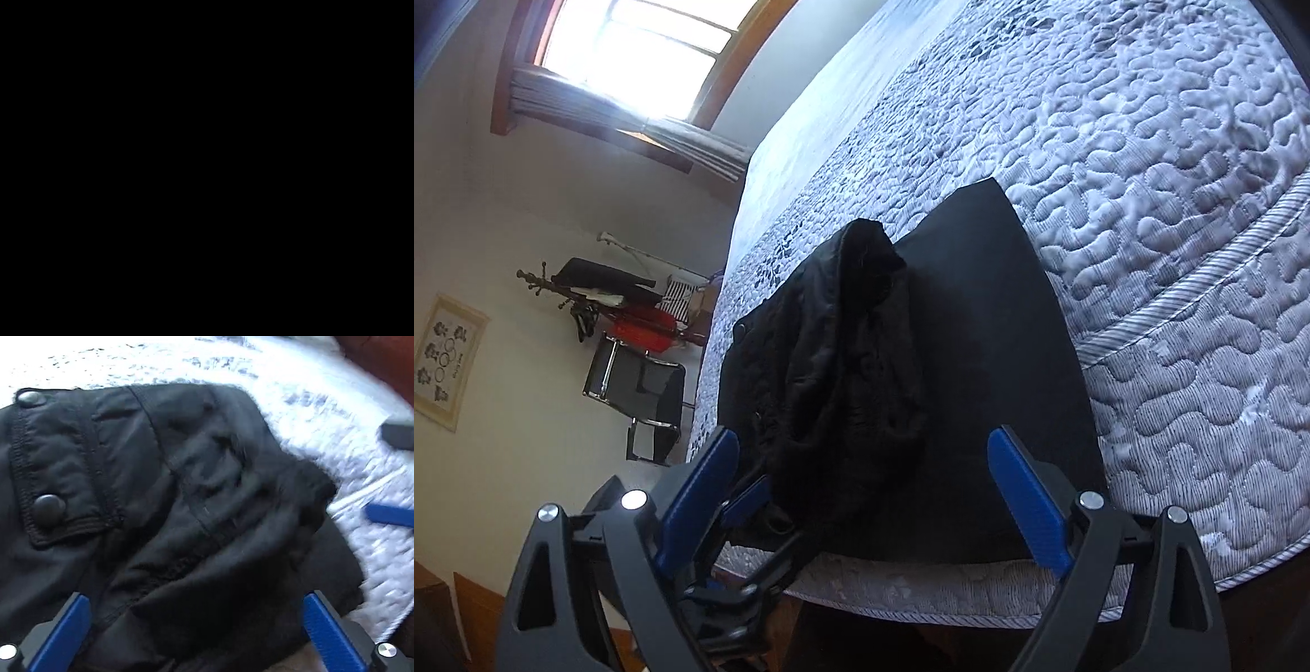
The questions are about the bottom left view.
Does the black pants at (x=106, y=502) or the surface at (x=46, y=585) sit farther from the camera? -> The black pants at (x=106, y=502)
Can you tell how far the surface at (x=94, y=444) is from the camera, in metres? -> Approximately 0.157m
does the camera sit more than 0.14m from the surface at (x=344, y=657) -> No
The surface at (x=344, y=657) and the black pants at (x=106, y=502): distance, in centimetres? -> Approximately 13.5cm
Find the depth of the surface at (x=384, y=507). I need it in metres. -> Approximately 0.188m
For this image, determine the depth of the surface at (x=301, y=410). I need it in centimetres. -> Approximately 47.9cm
